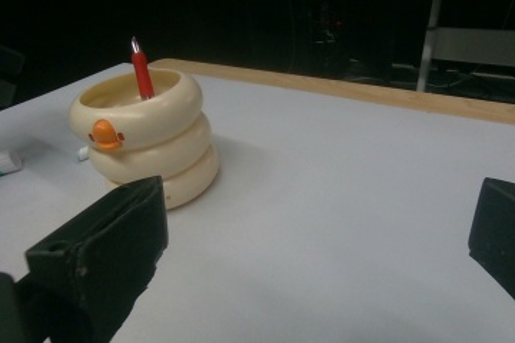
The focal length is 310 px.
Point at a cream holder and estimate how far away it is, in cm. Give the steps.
Pixel: (148, 136)
Edges: (90, 156), (209, 125)
Span in the image = sqrt((209 - 90)**2 + (156 - 125)**2) = 123 px
True span ~ 9.5 cm
Depth = focal length * true span / span in the image = 310 * 9.5 / 123 = 23.9 cm
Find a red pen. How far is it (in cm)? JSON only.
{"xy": [139, 60], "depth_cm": 26.7}
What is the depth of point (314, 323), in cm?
18.6
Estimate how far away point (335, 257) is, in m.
0.221
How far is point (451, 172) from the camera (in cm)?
28.2
